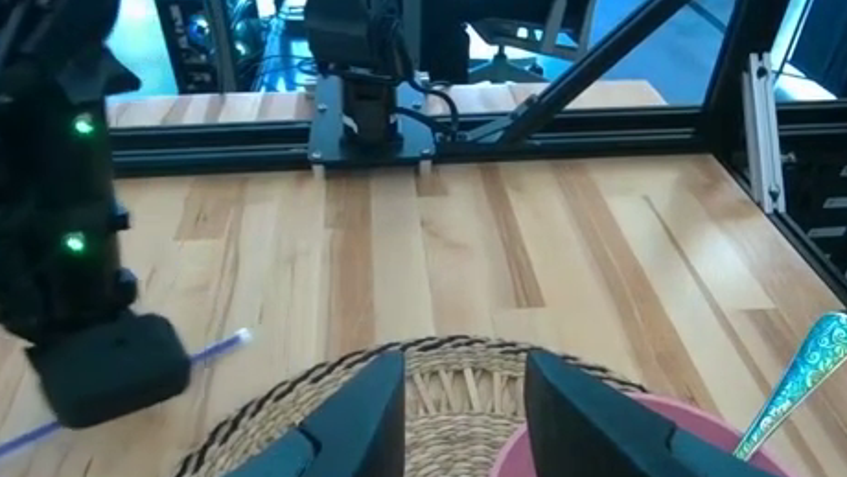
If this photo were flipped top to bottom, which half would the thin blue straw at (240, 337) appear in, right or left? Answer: left
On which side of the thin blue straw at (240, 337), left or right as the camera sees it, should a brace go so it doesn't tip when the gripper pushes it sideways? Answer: left
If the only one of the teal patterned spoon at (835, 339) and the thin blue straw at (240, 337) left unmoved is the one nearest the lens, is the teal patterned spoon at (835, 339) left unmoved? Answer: yes
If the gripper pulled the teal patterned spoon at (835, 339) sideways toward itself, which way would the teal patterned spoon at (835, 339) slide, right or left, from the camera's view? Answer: left
